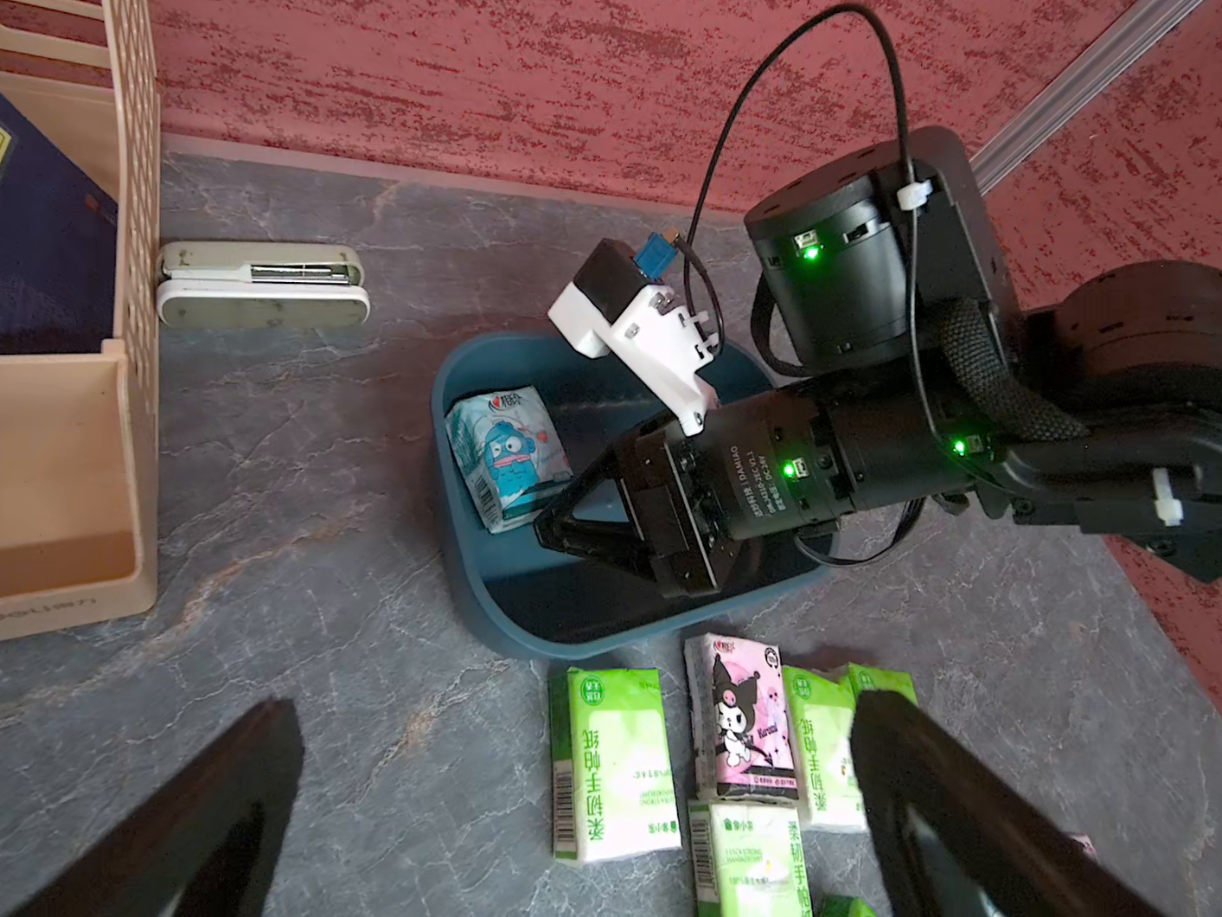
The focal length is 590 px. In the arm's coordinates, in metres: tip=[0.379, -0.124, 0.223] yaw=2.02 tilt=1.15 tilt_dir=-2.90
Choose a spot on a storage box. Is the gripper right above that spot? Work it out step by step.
Storage box: pixel (461, 545)
Where the gripper would land: (377, 806)
Error right in the image ≈ 0.009 m
Error up in the image ≈ 0.087 m
Image right, in the arm's axes = (cos(yaw), sin(yaw)) = (cos(2.02), sin(2.02)) = (-0.434, 0.901)
Image up, in the arm's axes = (-sin(yaw), cos(yaw)) = (-0.901, -0.434)
Move = error right × image right + error up × image up = 0.009 × (-0.434, 0.901) + 0.087 × (-0.901, -0.434) = (-0.082, -0.030) m
Target = tip + move = (0.379, -0.124) + (-0.082, -0.030) = (0.297, -0.154) m
Distance to move = √((-0.082)² + (-0.030)²) = 0.087 m
Lined up (within 0.02 m)? 0.087 ≥ 0.02, so no
